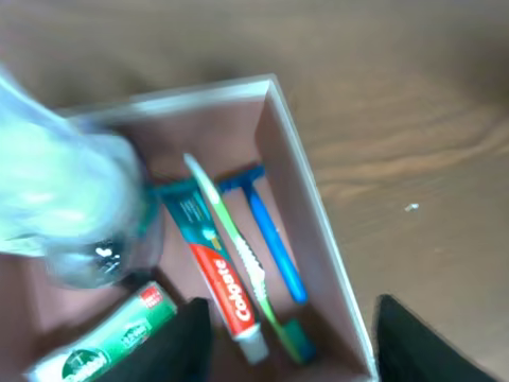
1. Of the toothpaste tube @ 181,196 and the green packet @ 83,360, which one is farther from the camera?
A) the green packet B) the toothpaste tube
B
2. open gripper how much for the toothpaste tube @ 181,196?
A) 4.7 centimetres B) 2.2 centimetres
B
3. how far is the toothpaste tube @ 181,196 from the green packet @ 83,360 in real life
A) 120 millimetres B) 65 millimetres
A
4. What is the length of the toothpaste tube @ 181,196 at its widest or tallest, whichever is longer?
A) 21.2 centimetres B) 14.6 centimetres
B
